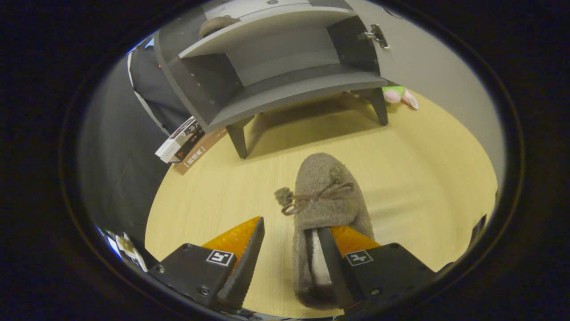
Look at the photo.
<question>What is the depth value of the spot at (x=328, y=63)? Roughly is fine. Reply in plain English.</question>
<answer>38 cm, roughly.</answer>
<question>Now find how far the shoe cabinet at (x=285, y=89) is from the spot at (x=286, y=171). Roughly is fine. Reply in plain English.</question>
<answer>approx 19 cm</answer>
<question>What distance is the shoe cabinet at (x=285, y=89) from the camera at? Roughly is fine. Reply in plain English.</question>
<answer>Around 26 cm.</answer>
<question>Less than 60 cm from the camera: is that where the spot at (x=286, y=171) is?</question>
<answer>yes</answer>
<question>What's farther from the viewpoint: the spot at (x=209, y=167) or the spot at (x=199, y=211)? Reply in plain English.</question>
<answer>Probably the spot at (x=209, y=167).</answer>
